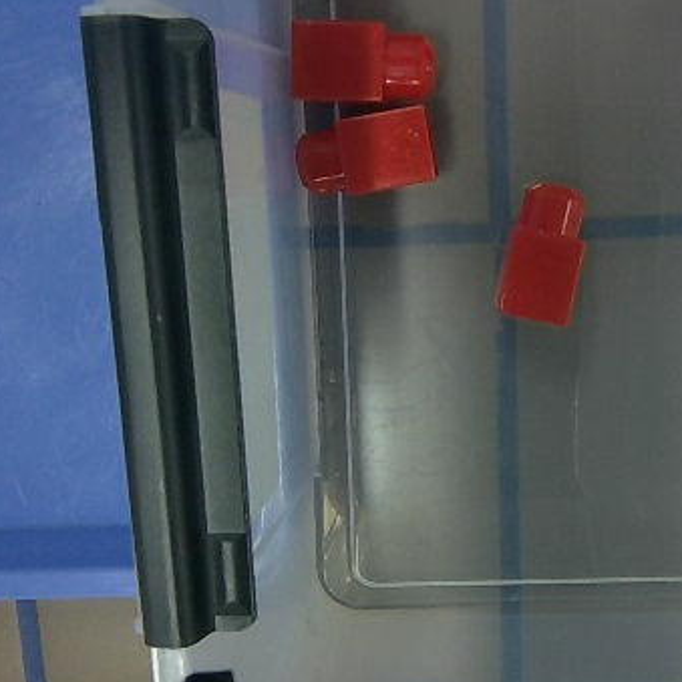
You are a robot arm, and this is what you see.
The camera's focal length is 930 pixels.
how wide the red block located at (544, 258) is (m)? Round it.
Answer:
0.03
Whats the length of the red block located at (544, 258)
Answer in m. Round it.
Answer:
0.06
